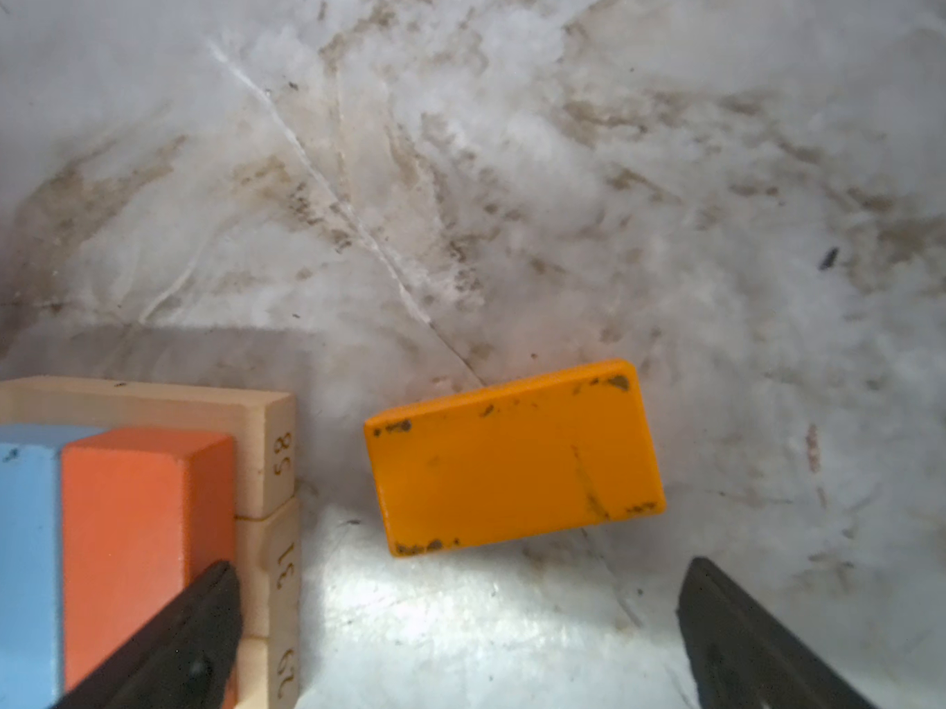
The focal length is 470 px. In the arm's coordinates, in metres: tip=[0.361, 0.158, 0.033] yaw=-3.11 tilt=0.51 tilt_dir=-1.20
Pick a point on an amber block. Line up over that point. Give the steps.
Amber block: at (515, 458)
Spot straight below the gripper: (470, 544)
Error right in the image ≈ 0.012 m
Error up in the image ≈ 0.024 m
Image right, in the arm's axes = (cos(yaw), sin(yaw)) = (cos(-3.11), sin(-3.11)) = (-1.000, -0.032)
Image up, in the arm's axes = (-sin(yaw), cos(yaw)) = (0.032, -1.000)
Move = error right * image right + error up * image up = 0.012 * (-1.000, -0.032) + 0.024 * (0.032, -1.000) = (-0.011, -0.024) m
Goal = tip + move = (0.361, 0.158) + (-0.011, -0.024) = (0.350, 0.134) m
Distance to move = sqrt((-0.011)^2 + (-0.024)^2) = 0.026 m
Lined up before the move (within 0.02 m)? 0.026 >= 0.02, so no
